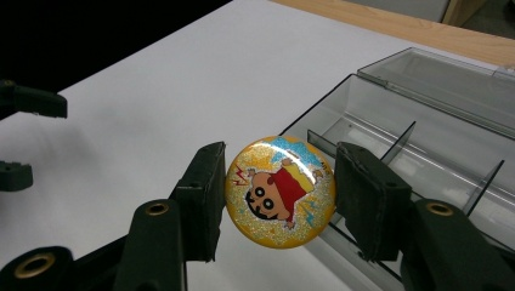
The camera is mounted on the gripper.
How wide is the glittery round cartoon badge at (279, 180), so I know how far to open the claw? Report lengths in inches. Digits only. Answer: 1.5
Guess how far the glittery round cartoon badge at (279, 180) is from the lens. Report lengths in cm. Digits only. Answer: 8.9
